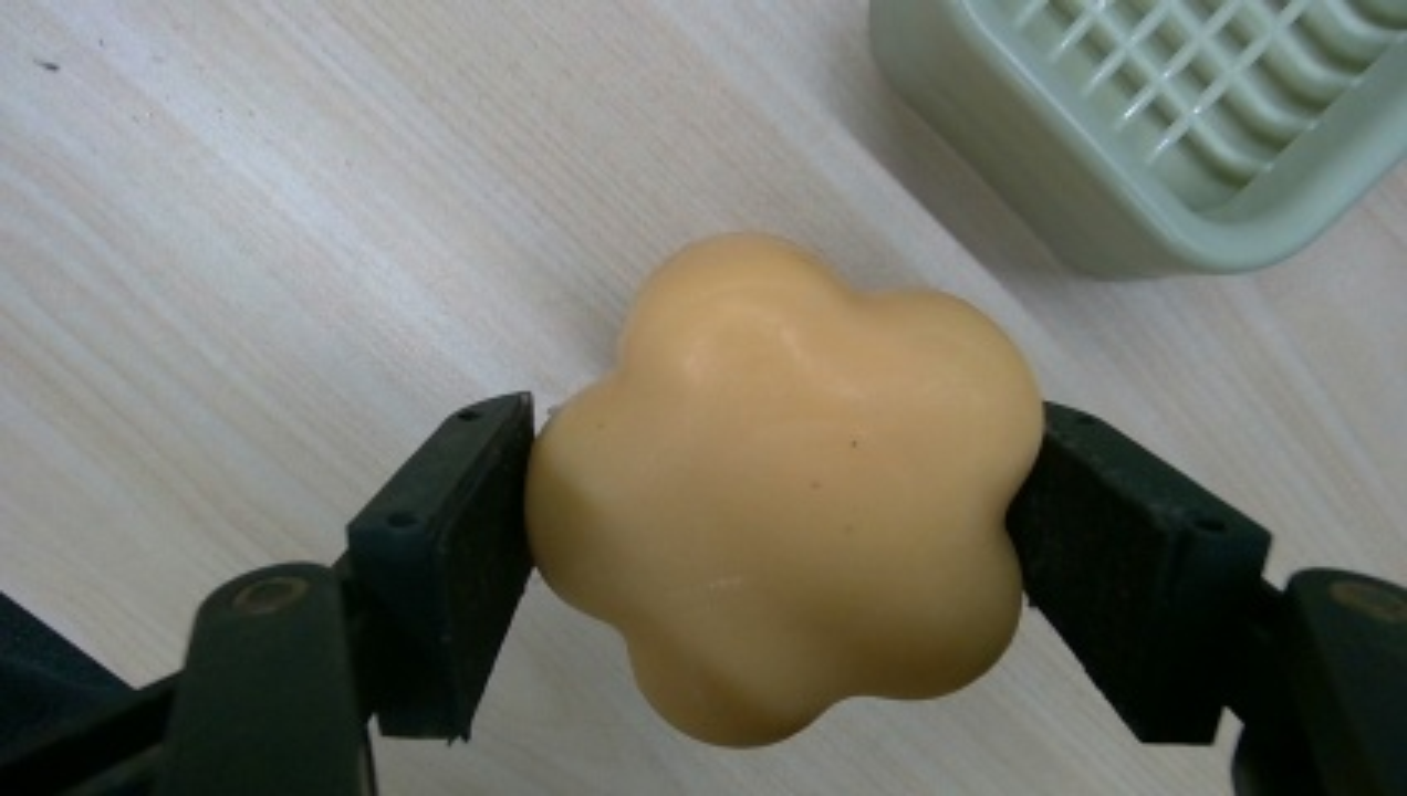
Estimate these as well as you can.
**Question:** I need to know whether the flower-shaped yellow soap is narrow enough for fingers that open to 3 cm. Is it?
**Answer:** no

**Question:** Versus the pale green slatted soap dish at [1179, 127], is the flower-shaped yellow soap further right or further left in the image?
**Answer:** left

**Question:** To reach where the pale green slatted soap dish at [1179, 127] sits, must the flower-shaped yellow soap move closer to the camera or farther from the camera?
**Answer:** farther

